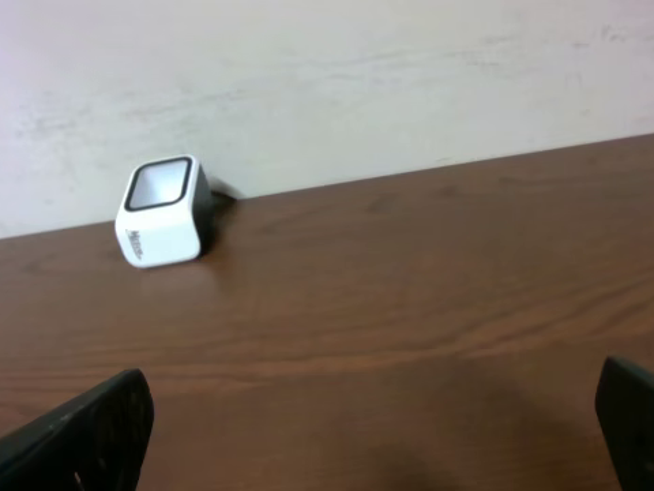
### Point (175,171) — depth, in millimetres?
531

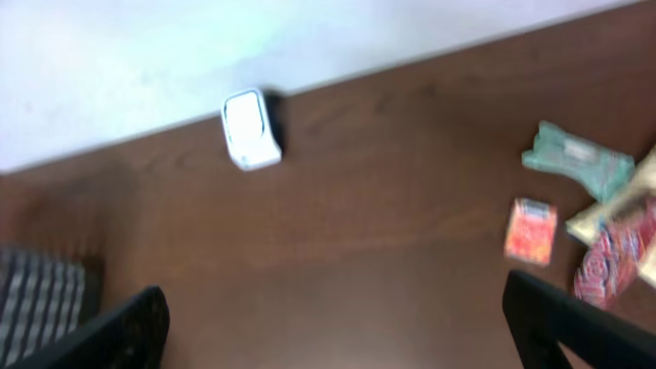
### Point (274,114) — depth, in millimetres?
701

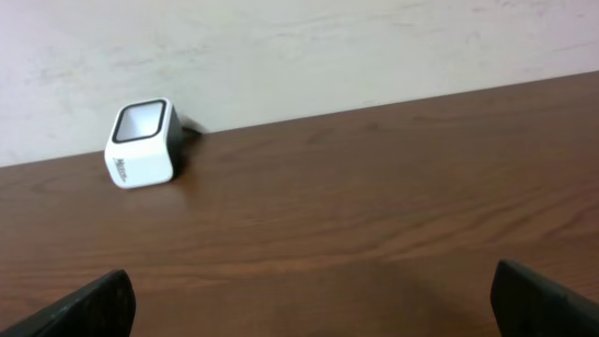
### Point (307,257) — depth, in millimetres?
334

